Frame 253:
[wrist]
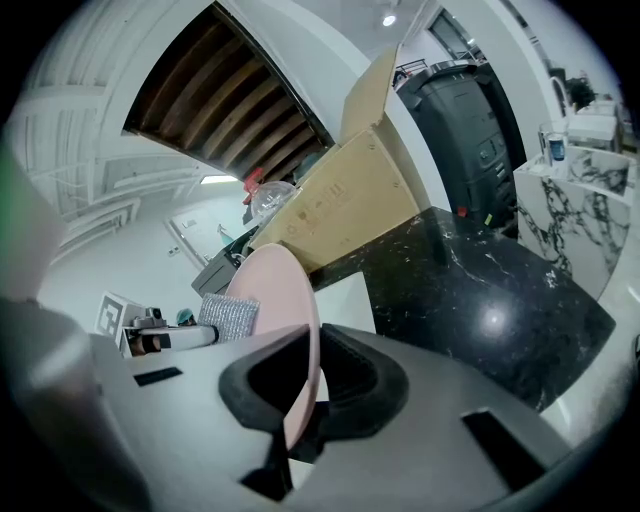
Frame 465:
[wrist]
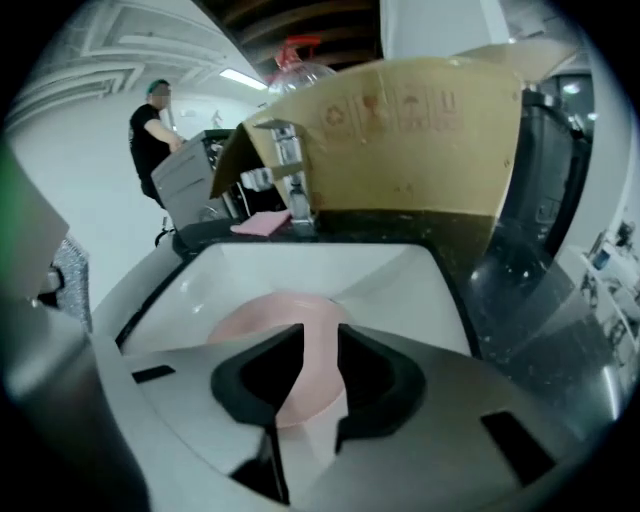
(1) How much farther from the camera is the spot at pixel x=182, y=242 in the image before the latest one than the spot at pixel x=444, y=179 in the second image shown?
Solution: 67.5 inches.
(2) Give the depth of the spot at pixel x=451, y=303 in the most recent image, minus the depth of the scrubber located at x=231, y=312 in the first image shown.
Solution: -2.4 inches.
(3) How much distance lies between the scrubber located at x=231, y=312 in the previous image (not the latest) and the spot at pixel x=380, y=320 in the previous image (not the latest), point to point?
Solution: 9.2 inches.
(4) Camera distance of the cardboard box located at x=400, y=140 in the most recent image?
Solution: 7.7 inches.
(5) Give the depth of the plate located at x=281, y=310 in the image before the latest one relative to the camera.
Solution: 5.9 inches.
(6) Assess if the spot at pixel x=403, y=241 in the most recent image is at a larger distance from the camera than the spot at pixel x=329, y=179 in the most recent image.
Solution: No.
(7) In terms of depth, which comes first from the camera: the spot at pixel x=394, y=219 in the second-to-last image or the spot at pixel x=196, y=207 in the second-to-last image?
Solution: The spot at pixel x=394, y=219 in the second-to-last image.
